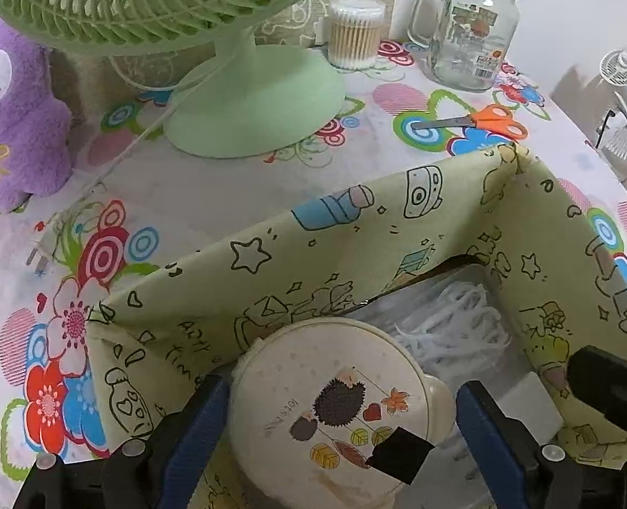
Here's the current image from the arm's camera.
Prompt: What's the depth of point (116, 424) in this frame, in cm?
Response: That's 7.9 centimetres.

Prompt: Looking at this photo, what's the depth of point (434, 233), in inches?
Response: Roughly 5.6 inches.

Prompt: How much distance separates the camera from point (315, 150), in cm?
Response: Approximately 26.0 centimetres.

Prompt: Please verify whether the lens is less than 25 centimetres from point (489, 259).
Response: Yes

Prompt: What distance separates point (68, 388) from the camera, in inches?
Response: Roughly 6.8 inches.

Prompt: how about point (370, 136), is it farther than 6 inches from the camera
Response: Yes

